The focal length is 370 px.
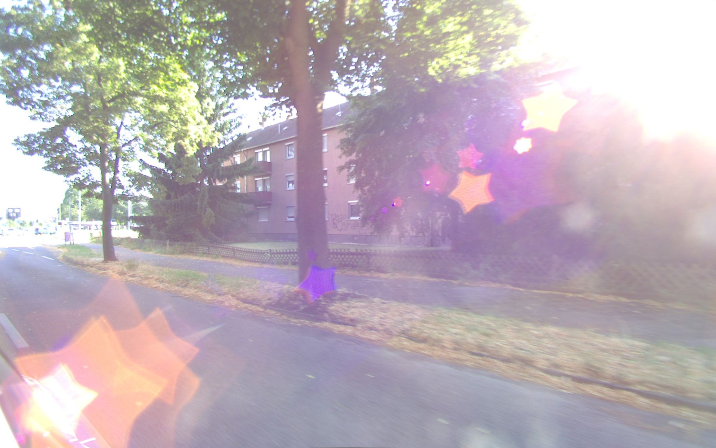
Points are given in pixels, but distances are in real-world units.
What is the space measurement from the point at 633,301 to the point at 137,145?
19.4 metres

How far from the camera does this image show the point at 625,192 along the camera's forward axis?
8.04 meters

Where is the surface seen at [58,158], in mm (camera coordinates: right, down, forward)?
(-11813, -2516, 14946)

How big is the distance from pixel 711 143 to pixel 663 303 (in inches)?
129

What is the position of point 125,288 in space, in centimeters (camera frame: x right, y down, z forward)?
(-622, 173, 1019)

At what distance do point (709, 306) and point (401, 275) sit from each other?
603 centimetres

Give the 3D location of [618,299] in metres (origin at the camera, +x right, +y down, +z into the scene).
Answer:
(4.84, 1.36, 6.79)

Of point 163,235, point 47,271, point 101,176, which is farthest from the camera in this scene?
point 163,235

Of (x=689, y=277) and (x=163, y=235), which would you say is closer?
(x=689, y=277)

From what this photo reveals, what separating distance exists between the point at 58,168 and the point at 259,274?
992cm

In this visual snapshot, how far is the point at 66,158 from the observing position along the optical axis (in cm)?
1559

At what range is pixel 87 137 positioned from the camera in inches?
615

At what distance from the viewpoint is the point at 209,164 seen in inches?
1286

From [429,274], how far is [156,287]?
729 cm

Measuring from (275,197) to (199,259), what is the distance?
1824 cm

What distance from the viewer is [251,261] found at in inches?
597

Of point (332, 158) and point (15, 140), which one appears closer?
point (15, 140)

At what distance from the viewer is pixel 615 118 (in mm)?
8624

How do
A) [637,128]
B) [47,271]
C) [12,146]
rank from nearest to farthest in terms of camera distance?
[637,128], [12,146], [47,271]

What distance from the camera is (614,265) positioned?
712 cm

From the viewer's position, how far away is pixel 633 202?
7.91 m

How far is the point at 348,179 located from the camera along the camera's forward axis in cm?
2892

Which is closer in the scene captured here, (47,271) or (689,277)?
(689,277)
